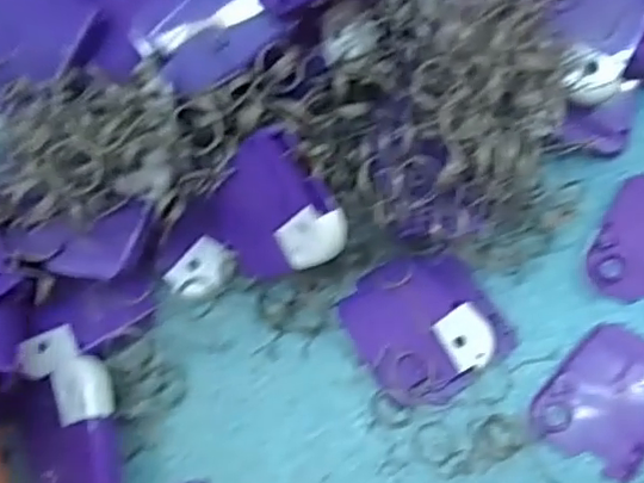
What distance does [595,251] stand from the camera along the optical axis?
0.972 feet

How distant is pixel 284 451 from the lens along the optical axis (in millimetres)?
303

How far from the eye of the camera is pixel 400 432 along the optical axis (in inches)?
11.58

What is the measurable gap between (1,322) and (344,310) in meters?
0.138

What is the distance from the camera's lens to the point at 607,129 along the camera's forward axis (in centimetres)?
30.5

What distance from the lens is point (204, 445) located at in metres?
0.309

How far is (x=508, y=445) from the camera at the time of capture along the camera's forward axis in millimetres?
283

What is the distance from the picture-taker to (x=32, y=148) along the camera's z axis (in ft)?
0.871

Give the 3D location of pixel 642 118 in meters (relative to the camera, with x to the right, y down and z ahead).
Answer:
(0.147, -0.056, 0.311)

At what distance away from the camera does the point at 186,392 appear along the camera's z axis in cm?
32.0

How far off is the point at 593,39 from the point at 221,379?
0.711 feet

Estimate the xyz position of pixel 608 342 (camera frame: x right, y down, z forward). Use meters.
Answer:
(0.126, 0.045, 0.288)

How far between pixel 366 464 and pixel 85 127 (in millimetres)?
171

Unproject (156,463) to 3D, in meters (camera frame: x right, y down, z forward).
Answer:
(-0.071, 0.099, 0.312)

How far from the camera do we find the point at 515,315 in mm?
301
